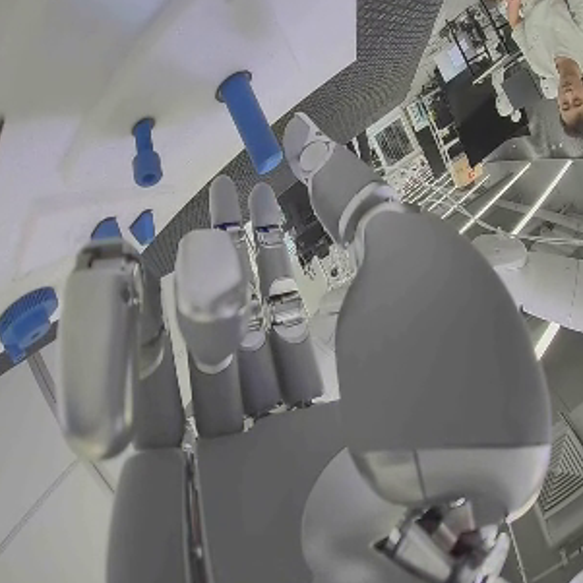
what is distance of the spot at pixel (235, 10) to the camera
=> The spot at pixel (235, 10) sits about 8.1 cm away.
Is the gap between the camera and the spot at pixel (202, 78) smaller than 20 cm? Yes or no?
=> yes
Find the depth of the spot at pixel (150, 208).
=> Somewhere near 19.8 cm.
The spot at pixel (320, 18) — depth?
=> The camera is 11.4 cm from the spot at pixel (320, 18).
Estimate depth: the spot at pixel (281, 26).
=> That's 10.5 cm.
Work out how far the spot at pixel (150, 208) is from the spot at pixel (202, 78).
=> Close to 12.1 cm.
